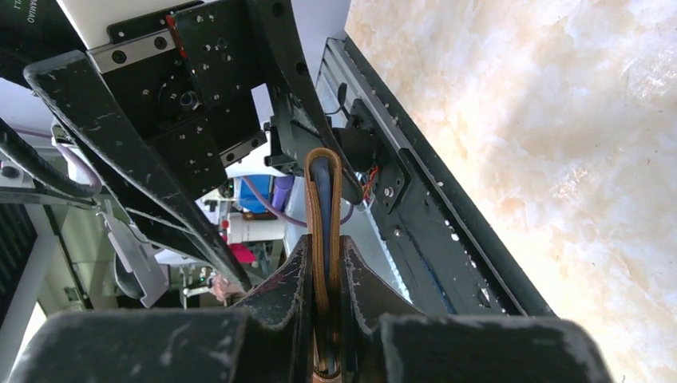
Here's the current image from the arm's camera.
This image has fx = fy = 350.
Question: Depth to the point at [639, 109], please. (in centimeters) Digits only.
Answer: 20.5

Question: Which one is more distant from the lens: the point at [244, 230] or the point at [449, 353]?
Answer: point at [244, 230]

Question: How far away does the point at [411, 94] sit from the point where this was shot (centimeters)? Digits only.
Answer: 42.7

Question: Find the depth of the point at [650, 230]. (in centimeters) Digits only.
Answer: 20.1

